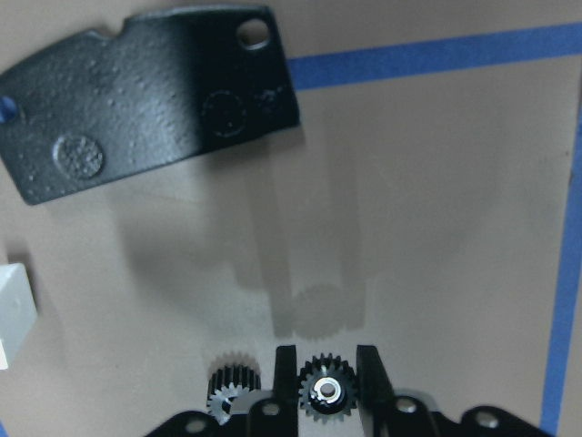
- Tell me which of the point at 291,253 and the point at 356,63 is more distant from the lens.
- the point at 291,253
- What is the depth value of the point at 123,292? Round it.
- About 16 cm.
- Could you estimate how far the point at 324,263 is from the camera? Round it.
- I'd estimate 16 cm.
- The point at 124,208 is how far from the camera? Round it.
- Roughly 15 cm.
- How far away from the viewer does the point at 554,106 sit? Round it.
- I'd estimate 15 cm.
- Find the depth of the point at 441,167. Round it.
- I'd say 15 cm.
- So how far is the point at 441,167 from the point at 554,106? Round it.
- 4 cm
